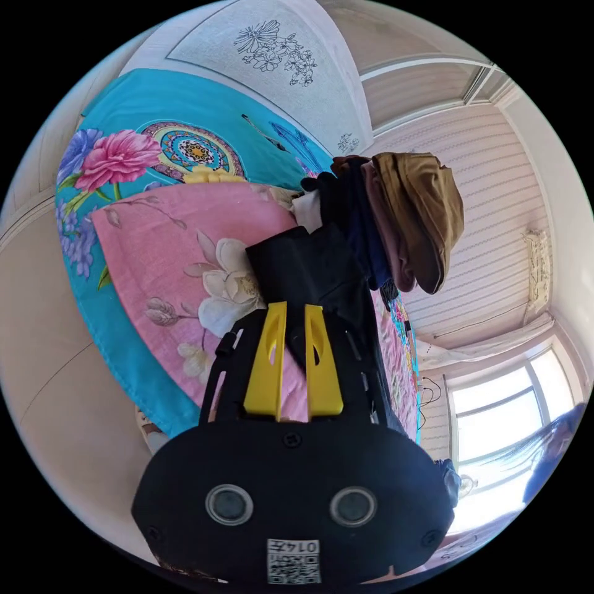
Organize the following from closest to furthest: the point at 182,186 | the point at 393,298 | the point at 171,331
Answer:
the point at 171,331
the point at 182,186
the point at 393,298

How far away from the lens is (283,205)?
0.307m

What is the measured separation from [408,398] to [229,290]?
45.08 inches

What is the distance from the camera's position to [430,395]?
1714 mm

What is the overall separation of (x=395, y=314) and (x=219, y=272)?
4.061 ft

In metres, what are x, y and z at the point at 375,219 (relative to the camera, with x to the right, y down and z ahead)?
(0.135, -0.150, 0.275)

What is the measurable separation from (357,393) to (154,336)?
0.159 m

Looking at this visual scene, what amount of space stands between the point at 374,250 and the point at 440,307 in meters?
2.359

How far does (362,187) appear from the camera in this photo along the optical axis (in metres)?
0.247

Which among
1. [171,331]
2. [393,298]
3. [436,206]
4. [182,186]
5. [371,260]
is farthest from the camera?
[393,298]

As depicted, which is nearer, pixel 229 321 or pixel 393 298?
pixel 229 321

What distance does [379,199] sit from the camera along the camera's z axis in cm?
24.7

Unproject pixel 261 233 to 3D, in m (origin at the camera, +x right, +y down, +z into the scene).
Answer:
(-0.055, -0.097, 0.231)

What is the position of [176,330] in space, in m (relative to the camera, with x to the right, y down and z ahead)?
(-0.110, 0.024, 0.130)

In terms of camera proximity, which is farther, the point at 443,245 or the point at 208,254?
the point at 443,245

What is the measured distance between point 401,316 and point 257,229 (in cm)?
152.7

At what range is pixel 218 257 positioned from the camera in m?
0.171

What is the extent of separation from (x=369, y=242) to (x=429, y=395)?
249.7 centimetres

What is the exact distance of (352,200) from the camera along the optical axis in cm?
26.6

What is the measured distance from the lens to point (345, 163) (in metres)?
0.269

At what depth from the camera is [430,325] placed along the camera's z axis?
2.051m

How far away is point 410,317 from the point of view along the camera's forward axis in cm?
210.2

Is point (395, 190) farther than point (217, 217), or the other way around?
point (395, 190)
